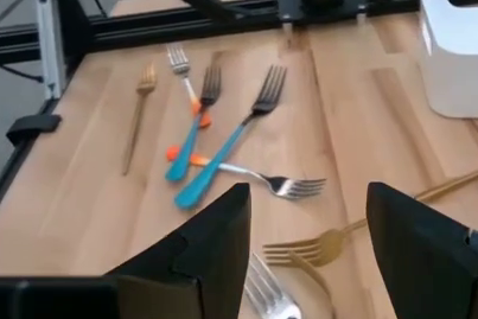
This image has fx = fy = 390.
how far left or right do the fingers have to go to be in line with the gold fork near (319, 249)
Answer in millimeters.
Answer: Right: 21 millimeters
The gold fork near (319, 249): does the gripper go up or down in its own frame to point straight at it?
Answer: Down
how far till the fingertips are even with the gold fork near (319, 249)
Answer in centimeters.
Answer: 15.3 centimeters
